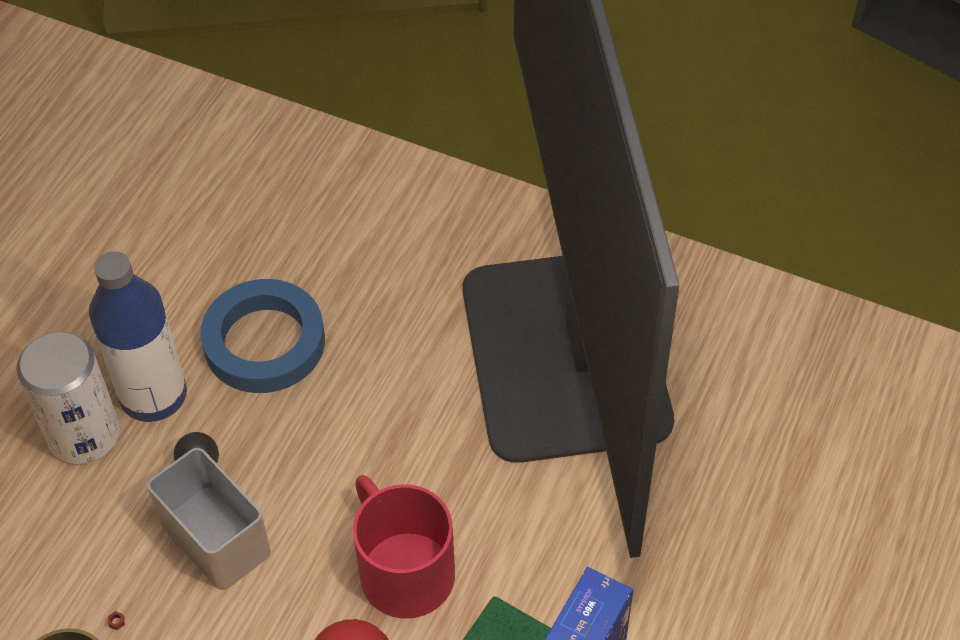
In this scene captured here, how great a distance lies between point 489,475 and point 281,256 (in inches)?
12.64

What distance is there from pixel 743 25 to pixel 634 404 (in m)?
1.826

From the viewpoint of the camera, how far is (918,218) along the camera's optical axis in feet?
8.538

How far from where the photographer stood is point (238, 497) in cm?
140.5

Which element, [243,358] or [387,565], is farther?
[243,358]

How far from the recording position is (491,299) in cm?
157.2

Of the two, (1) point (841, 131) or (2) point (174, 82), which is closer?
(2) point (174, 82)

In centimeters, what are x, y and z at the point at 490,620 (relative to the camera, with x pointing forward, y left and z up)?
(136.1, -0.9, -24.8)

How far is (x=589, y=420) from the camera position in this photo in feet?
4.896

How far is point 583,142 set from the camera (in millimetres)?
1235

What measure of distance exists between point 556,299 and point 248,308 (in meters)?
0.294

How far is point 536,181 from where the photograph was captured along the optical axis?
104.58 inches

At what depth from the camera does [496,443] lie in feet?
4.854

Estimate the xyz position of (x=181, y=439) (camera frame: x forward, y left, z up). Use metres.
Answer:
(1.457, 0.264, -0.106)

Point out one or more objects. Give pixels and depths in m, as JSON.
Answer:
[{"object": "bottle", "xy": [136, 341], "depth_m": 1.407}, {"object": "bin", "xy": [210, 518], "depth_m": 1.447}]

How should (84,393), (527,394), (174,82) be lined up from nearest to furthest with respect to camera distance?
(84,393), (527,394), (174,82)

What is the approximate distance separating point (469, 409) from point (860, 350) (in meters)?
0.371

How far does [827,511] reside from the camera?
1.447 m
